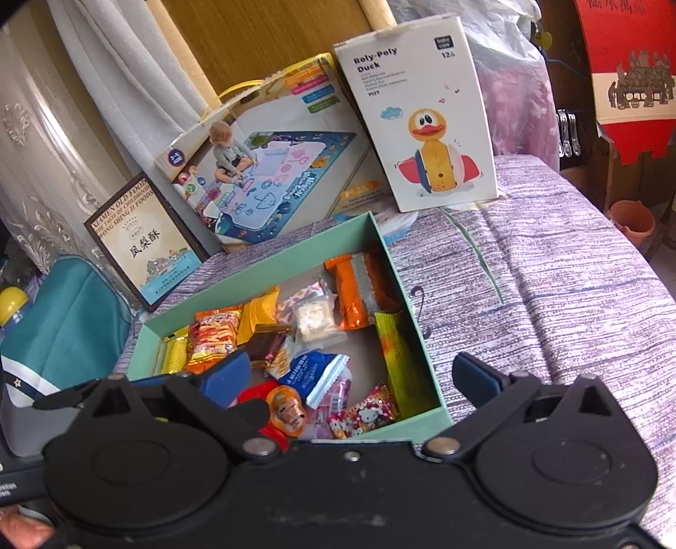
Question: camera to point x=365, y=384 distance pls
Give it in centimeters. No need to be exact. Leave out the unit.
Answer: 27

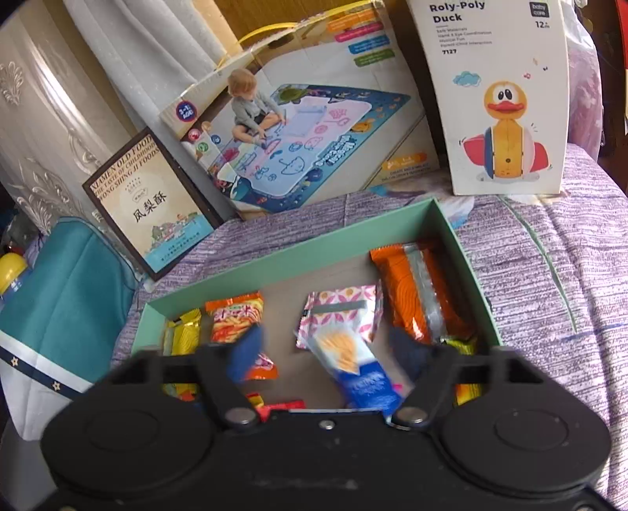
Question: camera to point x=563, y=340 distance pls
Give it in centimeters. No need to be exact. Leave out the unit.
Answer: 17

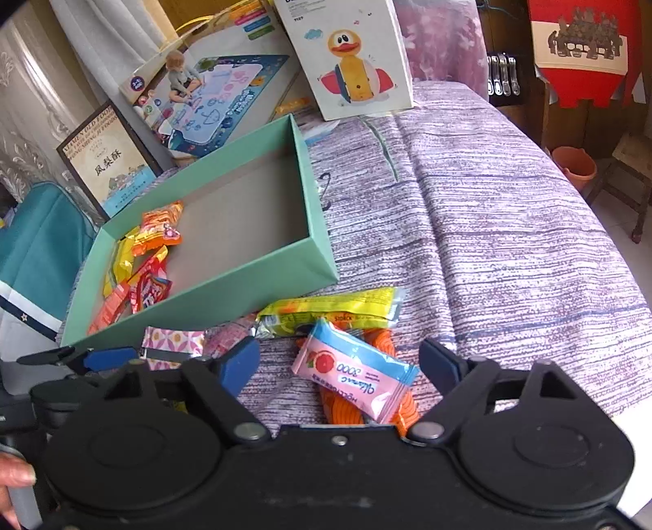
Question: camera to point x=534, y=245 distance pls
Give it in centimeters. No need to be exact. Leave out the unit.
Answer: 22

